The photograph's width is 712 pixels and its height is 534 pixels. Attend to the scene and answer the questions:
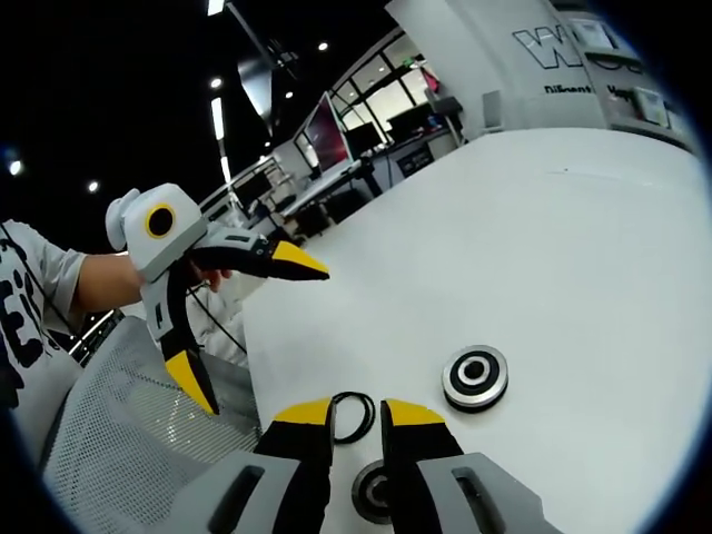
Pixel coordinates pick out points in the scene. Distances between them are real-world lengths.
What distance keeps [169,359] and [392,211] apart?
0.451 m

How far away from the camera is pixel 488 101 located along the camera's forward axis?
4.032 ft

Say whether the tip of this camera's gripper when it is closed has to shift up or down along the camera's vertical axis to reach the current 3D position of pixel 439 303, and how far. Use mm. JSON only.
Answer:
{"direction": "up", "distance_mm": 44}

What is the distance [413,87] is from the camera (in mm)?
2148

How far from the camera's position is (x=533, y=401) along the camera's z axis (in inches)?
3.96

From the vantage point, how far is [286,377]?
0.774 feet

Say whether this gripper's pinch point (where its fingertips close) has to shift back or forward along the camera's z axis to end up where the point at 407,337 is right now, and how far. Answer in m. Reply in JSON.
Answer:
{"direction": "forward", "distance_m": 0.073}

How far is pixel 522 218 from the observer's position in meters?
0.234

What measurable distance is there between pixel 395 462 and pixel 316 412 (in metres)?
0.041

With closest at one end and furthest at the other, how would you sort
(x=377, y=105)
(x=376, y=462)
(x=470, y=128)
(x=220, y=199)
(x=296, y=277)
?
(x=376, y=462) → (x=296, y=277) → (x=470, y=128) → (x=377, y=105) → (x=220, y=199)

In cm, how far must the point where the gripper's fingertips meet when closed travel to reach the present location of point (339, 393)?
6.9

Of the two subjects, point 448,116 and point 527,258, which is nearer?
point 527,258

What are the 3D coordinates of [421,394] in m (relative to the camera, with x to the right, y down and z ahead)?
(0.044, 0.079, 0.150)

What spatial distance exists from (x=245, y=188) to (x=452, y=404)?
118.86 inches

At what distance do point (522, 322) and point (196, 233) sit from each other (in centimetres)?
27.8

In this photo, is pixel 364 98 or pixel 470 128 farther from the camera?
pixel 364 98

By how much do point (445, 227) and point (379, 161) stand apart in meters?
1.540

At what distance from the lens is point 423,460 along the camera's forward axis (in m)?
0.059

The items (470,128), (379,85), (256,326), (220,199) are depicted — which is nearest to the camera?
(256,326)

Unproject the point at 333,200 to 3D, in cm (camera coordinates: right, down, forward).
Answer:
(-23.7, -77.8, 211.7)

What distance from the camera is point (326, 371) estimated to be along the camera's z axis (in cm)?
21.6

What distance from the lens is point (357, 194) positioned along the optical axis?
1.875 meters

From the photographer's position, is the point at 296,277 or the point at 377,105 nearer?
the point at 296,277

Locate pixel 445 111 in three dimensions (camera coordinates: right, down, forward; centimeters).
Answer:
(75.3, -148.6, 154.2)

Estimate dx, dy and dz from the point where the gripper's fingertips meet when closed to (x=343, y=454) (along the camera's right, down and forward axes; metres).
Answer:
(-0.015, 0.062, 0.013)

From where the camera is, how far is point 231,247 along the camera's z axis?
0.582 feet

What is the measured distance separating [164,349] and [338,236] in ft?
1.398
